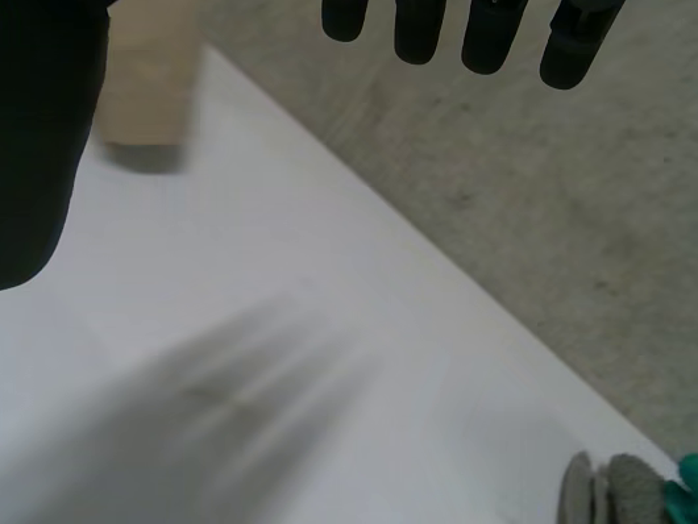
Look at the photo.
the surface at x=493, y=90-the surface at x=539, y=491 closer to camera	the surface at x=539, y=491
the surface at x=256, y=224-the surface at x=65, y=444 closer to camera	the surface at x=65, y=444
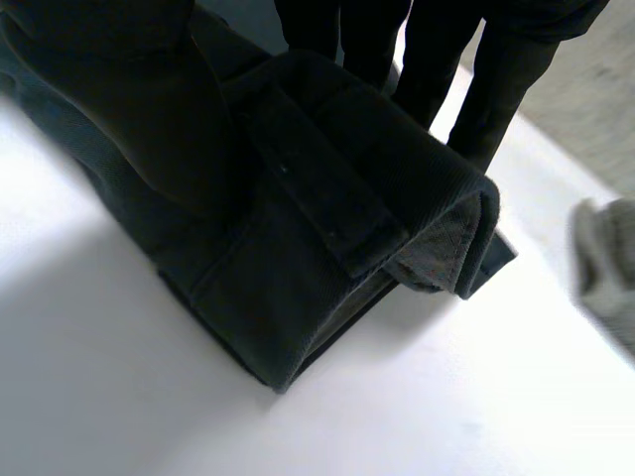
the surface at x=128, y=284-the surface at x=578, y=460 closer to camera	the surface at x=128, y=284
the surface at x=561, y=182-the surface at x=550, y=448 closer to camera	the surface at x=550, y=448
